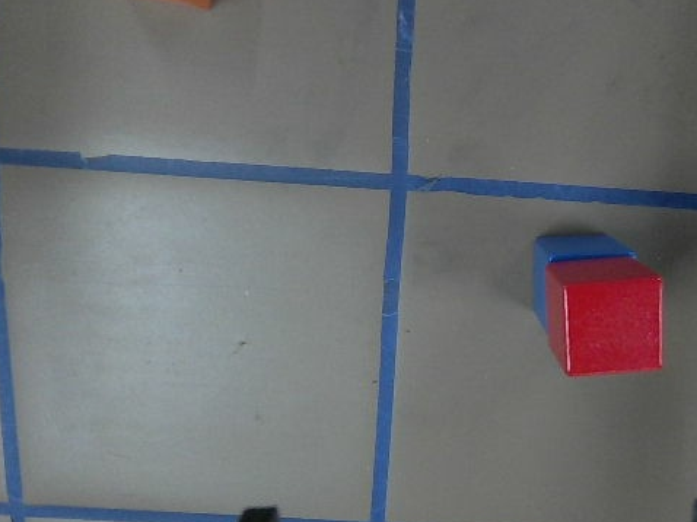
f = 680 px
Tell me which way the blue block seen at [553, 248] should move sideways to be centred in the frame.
left

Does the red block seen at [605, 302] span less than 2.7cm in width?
no

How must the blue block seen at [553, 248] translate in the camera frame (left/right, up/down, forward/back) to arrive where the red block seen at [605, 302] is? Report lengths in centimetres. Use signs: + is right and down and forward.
+1.6, +2.9, -5.7

